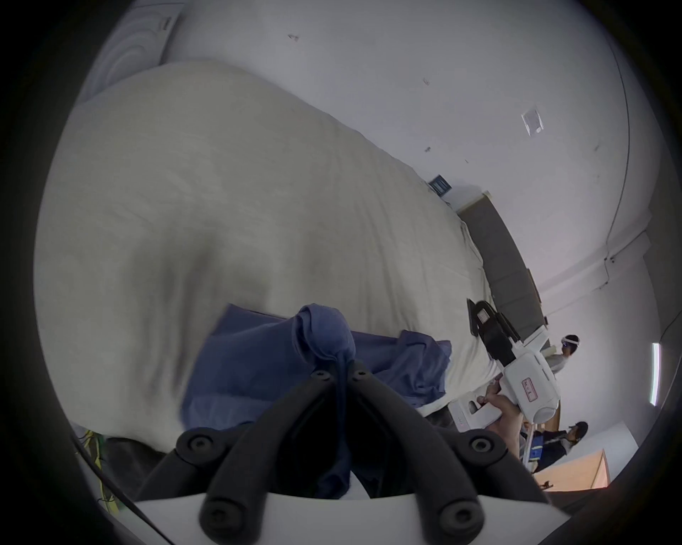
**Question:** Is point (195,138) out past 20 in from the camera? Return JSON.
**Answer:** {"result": false}

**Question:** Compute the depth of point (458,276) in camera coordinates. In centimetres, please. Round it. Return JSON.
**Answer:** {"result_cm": 78}

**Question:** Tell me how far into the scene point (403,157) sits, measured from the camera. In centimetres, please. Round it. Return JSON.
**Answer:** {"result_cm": 108}

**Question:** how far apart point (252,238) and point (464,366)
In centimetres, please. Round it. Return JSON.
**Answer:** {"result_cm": 70}

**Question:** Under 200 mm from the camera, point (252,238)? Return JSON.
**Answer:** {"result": false}

